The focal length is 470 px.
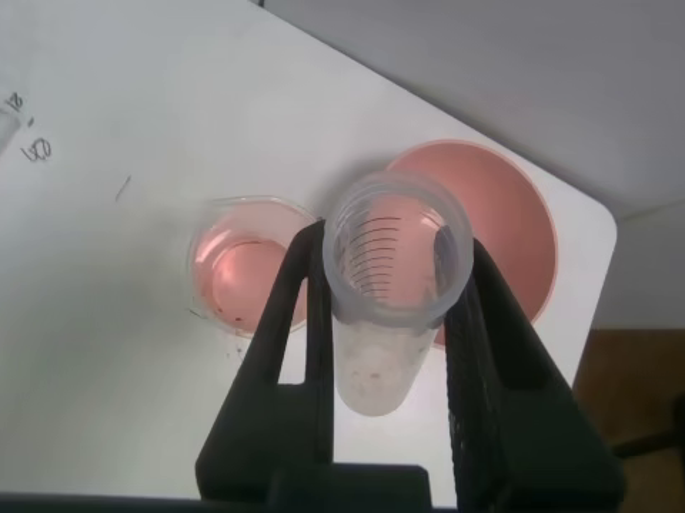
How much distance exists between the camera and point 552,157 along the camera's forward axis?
1.361ft

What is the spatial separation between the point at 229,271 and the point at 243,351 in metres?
0.060

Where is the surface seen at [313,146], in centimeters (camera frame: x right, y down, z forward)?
(-2.4, -9.1, 38.2)

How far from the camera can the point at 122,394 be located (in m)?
0.319

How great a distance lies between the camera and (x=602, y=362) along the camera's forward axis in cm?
117.4

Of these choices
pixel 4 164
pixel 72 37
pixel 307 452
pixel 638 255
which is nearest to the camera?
pixel 307 452

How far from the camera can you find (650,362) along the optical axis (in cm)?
119.7

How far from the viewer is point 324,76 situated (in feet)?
1.293

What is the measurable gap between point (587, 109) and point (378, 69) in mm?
171

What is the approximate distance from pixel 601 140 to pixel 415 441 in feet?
0.930

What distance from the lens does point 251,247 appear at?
35.6 cm

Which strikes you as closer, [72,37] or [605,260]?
[72,37]

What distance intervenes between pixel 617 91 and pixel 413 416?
0.924 ft

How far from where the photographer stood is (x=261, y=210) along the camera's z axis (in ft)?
1.194

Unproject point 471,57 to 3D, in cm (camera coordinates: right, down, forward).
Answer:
(9.7, -14.9, 34.6)

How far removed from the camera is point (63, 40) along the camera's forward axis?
1.134 ft

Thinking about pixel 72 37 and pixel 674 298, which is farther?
pixel 674 298
